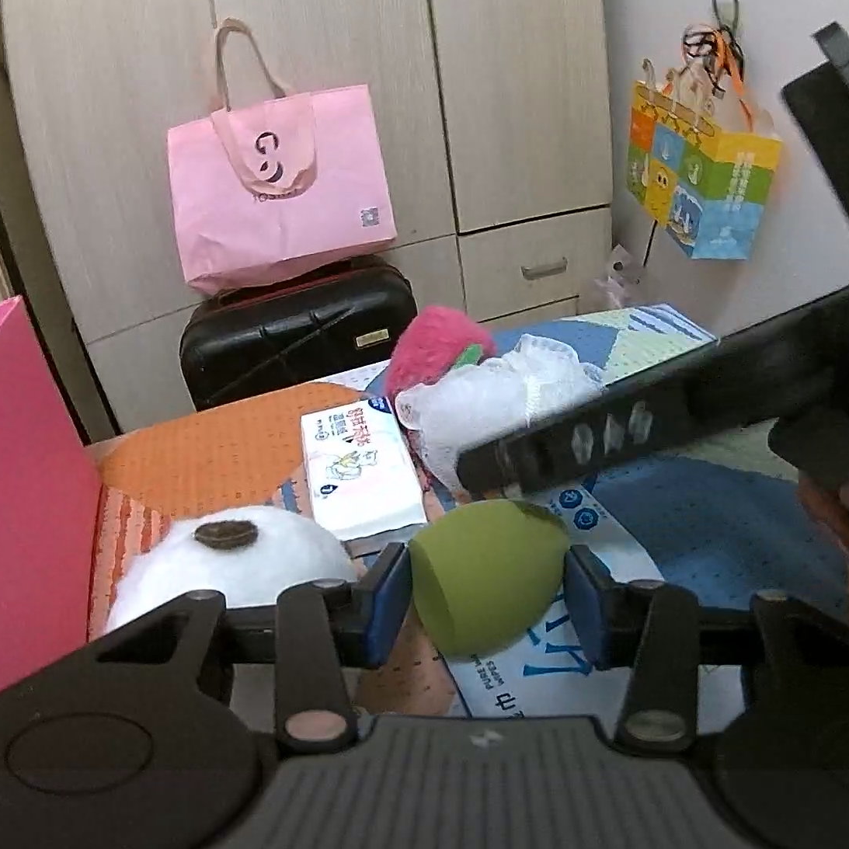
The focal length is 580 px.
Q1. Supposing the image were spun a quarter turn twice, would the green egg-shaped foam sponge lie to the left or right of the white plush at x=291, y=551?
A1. left

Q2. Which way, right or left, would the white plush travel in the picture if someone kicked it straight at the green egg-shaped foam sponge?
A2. right

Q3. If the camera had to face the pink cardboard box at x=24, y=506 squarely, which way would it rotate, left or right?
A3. left

